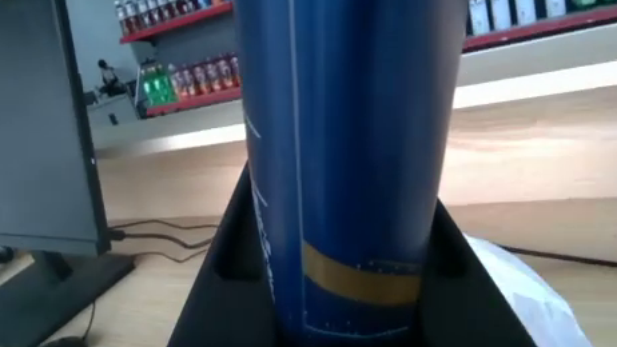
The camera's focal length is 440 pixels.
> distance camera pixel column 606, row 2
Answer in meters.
roughly 1.487 m
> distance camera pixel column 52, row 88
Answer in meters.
roughly 0.422 m
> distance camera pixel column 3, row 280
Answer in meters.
roughly 0.681 m
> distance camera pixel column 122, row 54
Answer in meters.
roughly 3.338 m
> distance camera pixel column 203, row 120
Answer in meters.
roughly 0.566 m
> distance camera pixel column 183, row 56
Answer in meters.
roughly 2.220 m
